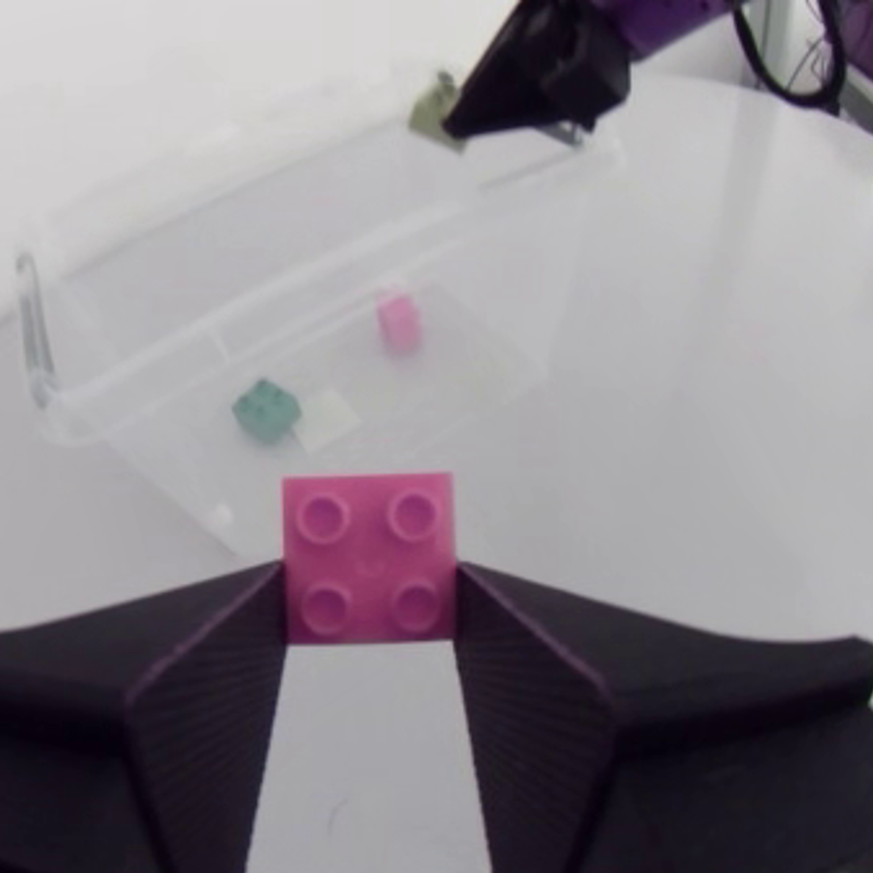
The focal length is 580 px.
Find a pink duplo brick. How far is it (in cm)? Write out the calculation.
Position in the image: (369, 524)
Edges: (284, 561), (454, 556)
Span in pixels = √((454 − 284)² + (561 − 556)²) = 170 px
Actual span ≈ 3.1 cm
Distance = focal length × actual span ÷ span in pixels = 580 × 3.1 ÷ 170 = 10.6 cm
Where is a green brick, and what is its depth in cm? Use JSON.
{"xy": [266, 410], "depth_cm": 36.8}
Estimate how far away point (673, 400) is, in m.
0.346
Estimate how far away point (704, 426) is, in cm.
33.0
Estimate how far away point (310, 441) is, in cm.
37.2
